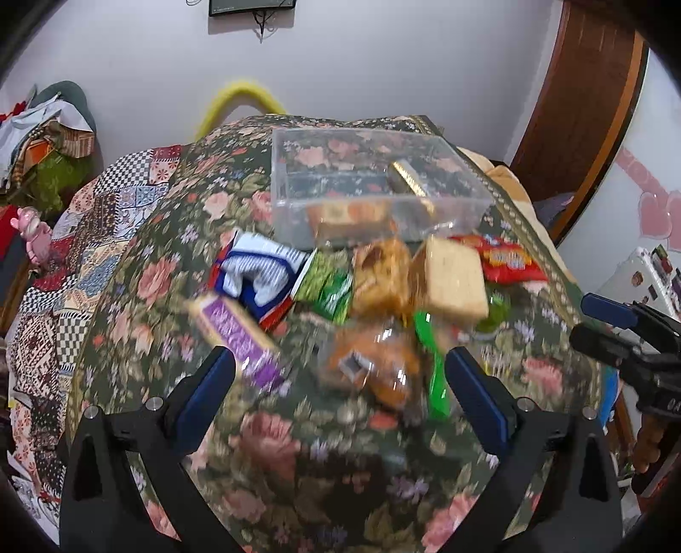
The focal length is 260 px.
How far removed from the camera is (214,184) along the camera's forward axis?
325mm

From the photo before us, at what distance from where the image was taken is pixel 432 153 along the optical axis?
1.190 feet

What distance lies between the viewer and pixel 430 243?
21.3cm

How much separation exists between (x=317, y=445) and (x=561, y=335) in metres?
0.290

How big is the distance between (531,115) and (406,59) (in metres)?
1.259

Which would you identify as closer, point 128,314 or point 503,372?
point 503,372

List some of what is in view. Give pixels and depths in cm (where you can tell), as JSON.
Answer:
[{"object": "yellow hoop", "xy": [240, 87]}, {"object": "blue-white packet", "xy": [260, 272], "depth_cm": 21.8}, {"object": "clear plastic box", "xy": [375, 187]}, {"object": "cracker pack", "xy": [456, 276], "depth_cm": 19.4}, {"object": "purple box", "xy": [238, 336], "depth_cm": 20.2}, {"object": "biscuit pack", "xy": [345, 212], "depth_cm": 24.4}]

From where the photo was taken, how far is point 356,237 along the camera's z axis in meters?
0.279

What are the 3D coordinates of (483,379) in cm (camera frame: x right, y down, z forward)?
(5.1, 3.8, 7.9)

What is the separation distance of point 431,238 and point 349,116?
4.660 feet

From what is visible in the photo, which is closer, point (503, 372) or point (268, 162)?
point (503, 372)

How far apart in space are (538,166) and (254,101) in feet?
6.891

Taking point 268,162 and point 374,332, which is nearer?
point 374,332

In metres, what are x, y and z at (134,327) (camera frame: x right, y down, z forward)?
(-0.225, 0.057, 0.216)

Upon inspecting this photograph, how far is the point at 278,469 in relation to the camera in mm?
150

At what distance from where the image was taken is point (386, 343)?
173 mm

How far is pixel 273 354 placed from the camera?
199 millimetres

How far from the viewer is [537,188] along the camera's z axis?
1612 millimetres
